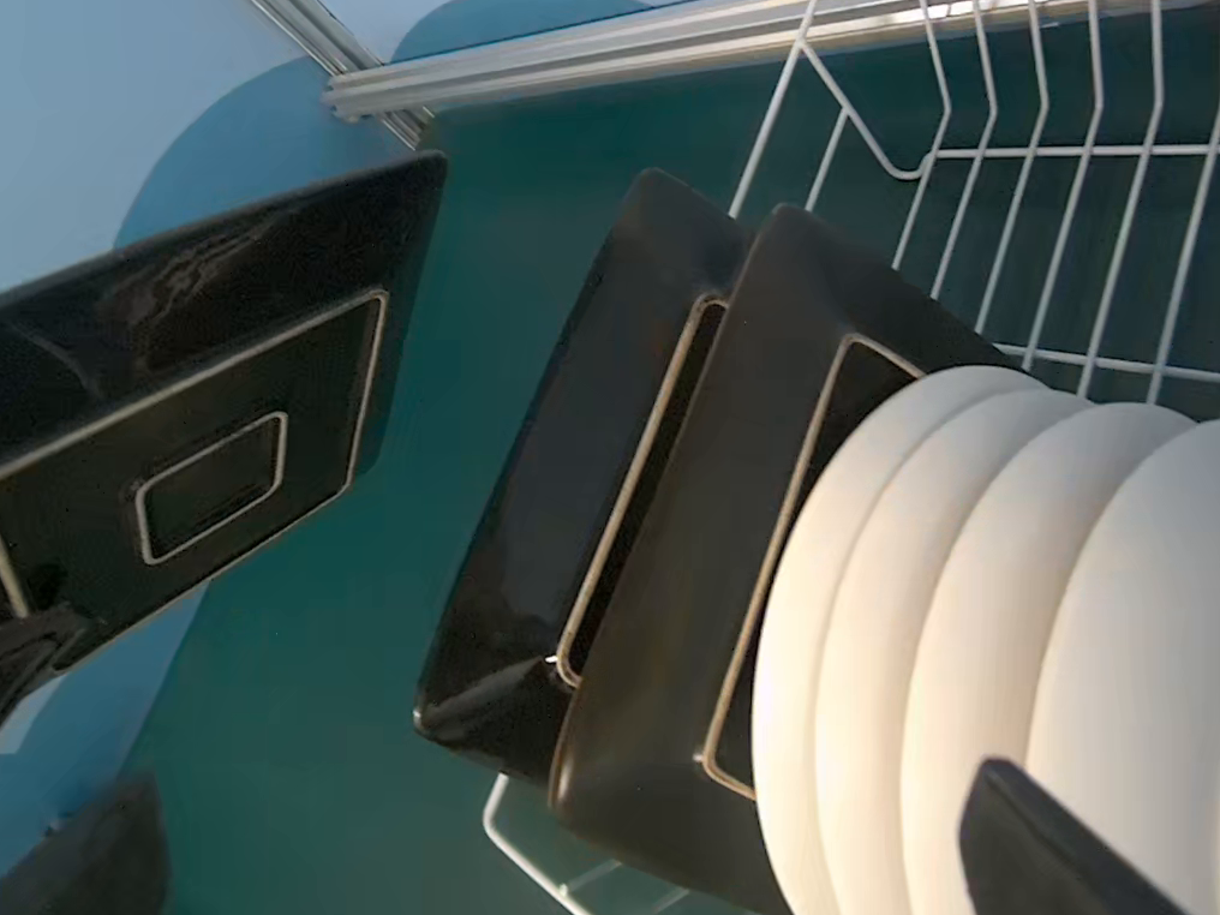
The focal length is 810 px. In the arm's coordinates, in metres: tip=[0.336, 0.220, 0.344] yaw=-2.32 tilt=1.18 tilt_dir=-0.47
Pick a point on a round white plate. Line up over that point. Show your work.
Round white plate: at (838, 504)
Where the gripper would land: (909, 885)
Gap right in the image ≈ 0.008 m, ignoring height (the point only appears left of the landing spot because of the viewpoint)
Gap up in the image ≈ 0.092 m
Image right, in the arm's axes = (cos(yaw), sin(yaw)) = (cos(-2.32), sin(-2.32)) = (-0.681, -0.732)
Image up, in the arm's axes = (-sin(yaw), cos(yaw)) = (0.732, -0.681)
Move = gap right × image right + gap up × image up = 0.008 × (-0.681, -0.732) + 0.092 × (0.732, -0.681) = (0.062, -0.069) m
New position = tip + move = (0.336, 0.220) + (0.062, -0.069) = (0.398, 0.151) m
Distance to move = √(0.062² + (-0.069)²) = 0.093 m
Lined up before the move (within 0.02 m)? 0.093 ≥ 0.02, so no
